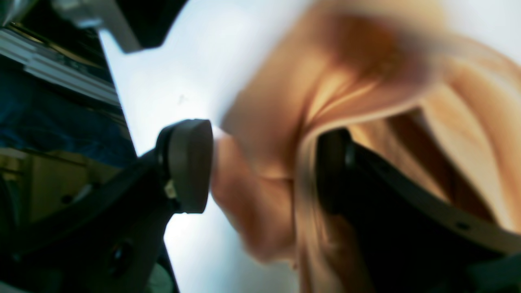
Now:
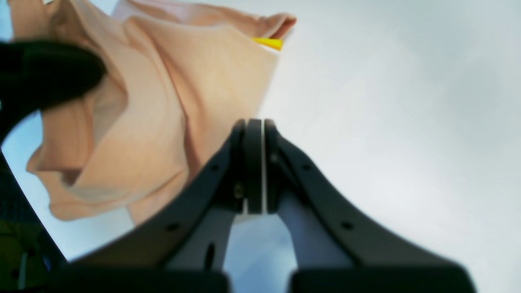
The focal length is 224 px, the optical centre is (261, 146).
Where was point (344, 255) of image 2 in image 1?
on the gripper
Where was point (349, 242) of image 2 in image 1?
on the gripper
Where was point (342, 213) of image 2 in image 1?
on the gripper
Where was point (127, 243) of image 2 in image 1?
on the gripper
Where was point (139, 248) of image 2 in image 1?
on the gripper
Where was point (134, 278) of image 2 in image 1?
on the gripper
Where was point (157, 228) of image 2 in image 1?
on the gripper
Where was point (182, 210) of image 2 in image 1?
on the gripper
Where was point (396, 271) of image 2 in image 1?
on the gripper
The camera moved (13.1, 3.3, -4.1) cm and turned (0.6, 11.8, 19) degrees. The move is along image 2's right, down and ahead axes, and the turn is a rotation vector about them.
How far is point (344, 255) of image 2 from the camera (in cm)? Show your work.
Match in image 1: it moves with the camera, so can't triangulate
Estimated depth ≈ 5.0 cm
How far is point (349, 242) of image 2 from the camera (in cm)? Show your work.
Match in image 1: it moves with the camera, so can't triangulate
Estimated depth ≈ 5.2 cm
